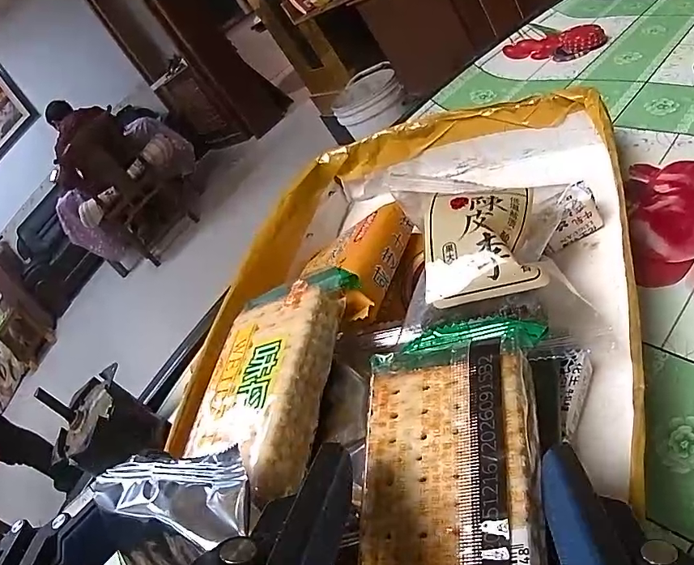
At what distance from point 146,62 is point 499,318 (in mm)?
4633

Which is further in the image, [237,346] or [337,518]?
[237,346]

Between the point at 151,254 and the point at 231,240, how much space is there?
0.876 m

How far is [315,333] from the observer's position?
0.171 meters

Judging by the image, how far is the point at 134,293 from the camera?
10.063 feet

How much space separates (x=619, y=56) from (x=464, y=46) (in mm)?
1210

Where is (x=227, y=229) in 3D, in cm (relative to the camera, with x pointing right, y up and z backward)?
(-67.7, 29.9, -275.5)

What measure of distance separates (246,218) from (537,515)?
2.687 metres

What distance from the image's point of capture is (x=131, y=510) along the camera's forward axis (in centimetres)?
12.6

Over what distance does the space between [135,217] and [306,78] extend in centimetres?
158.0

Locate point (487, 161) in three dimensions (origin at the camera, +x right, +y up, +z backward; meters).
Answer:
(0.080, 0.072, -0.280)

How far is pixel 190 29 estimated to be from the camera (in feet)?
10.538

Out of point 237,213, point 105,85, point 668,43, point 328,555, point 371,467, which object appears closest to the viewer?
point 328,555

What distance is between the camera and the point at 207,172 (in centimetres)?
373.4

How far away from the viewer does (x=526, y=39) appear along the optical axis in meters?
0.401

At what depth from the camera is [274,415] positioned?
145 millimetres

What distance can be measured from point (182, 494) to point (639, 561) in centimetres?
11.4

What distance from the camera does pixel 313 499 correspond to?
9.1cm

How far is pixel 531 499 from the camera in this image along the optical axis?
0.103 metres

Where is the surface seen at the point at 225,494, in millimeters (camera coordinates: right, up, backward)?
(-34, -55, -122)

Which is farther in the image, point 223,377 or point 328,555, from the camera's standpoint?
point 223,377

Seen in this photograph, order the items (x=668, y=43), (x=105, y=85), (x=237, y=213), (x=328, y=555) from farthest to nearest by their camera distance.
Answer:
(x=105, y=85) → (x=237, y=213) → (x=668, y=43) → (x=328, y=555)

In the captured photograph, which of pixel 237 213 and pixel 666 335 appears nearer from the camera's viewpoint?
pixel 666 335
